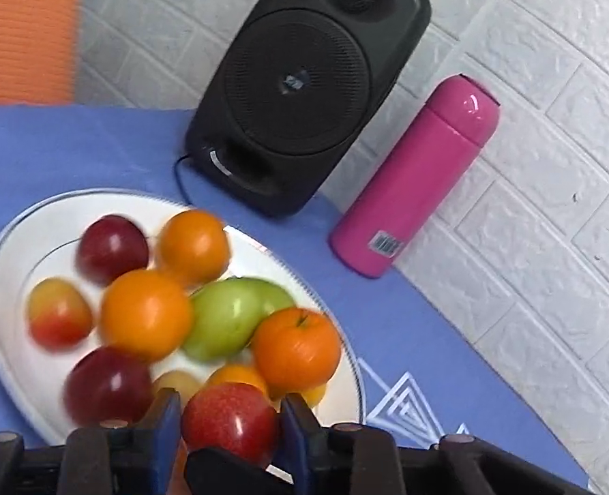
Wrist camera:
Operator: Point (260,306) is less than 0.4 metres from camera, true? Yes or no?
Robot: Yes
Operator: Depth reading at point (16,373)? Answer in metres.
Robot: 0.165 metres
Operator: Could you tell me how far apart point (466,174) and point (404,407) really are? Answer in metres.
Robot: 0.253 metres
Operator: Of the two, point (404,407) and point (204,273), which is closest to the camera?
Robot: Point (204,273)
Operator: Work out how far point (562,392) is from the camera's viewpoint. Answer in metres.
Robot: 0.468 metres
